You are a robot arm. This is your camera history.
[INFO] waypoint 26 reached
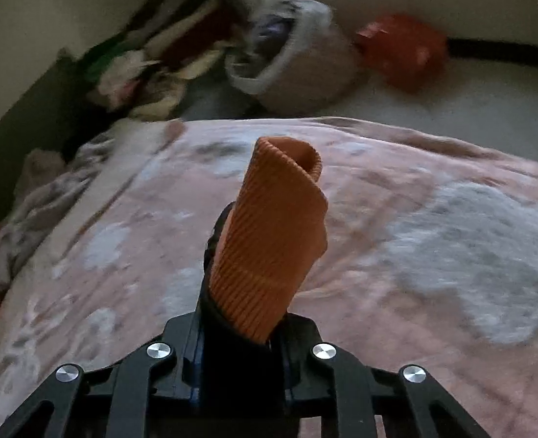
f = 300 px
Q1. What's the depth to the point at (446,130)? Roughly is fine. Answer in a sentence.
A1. The distance from the camera to the point at (446,130) is 823 mm.

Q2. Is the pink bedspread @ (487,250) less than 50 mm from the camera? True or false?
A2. false

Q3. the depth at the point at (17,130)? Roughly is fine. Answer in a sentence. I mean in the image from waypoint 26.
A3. Looking through the camera, the point at (17,130) is about 1340 mm away.

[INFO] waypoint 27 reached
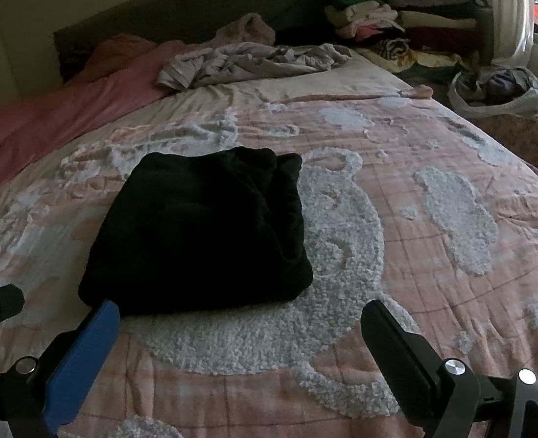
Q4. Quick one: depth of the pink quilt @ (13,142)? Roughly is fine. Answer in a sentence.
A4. The estimated depth of the pink quilt @ (13,142) from the camera is 715 mm.

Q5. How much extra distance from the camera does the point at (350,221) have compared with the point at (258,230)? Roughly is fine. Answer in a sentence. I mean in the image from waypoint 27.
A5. Behind the point at (258,230), at a greater camera distance, sits the point at (350,221), by 83 mm.

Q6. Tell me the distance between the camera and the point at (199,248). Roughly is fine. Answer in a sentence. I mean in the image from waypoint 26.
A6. The distance between the lens and the point at (199,248) is 261 mm.

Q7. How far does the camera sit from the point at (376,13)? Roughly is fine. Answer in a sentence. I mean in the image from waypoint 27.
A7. By my estimate, the point at (376,13) is 1306 mm from the camera.

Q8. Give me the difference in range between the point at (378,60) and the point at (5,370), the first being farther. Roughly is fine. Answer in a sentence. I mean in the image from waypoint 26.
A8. Seen from the camera, the point at (378,60) lies further off than the point at (5,370) by about 725 mm.

